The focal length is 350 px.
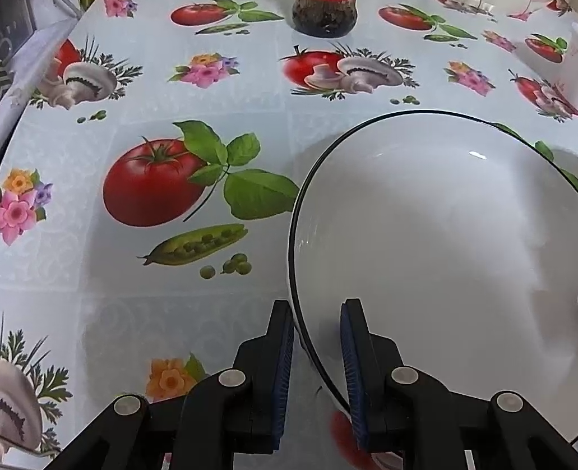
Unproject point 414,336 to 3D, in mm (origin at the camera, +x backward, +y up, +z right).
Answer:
(-136, -44, 53)

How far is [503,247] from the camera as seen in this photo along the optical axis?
159mm

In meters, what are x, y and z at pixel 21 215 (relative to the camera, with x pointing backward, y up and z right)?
(-0.178, 0.011, -0.179)

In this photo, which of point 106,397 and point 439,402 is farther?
point 106,397

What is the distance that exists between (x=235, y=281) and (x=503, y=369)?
0.444 feet

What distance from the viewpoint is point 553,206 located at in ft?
0.504

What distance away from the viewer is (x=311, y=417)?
0.443ft

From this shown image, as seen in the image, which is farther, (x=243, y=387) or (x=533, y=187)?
(x=533, y=187)

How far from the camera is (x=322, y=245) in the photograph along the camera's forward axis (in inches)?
5.82

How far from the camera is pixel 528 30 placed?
1.288 feet

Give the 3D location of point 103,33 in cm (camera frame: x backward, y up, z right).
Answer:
(-26.4, 19.7, -18.9)

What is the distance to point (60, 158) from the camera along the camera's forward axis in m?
0.205

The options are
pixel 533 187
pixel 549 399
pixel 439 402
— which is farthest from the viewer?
pixel 533 187

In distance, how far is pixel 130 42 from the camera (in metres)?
0.280

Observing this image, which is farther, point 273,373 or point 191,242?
point 191,242

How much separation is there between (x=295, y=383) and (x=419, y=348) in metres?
0.056

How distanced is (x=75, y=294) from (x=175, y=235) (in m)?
0.066

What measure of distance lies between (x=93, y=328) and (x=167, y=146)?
0.123 meters

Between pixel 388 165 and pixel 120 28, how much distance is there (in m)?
0.312

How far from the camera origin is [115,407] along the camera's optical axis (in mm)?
66

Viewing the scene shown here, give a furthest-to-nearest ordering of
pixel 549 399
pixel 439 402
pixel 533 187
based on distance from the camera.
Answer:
1. pixel 533 187
2. pixel 549 399
3. pixel 439 402

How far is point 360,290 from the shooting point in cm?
14.5

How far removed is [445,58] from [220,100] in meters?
0.234
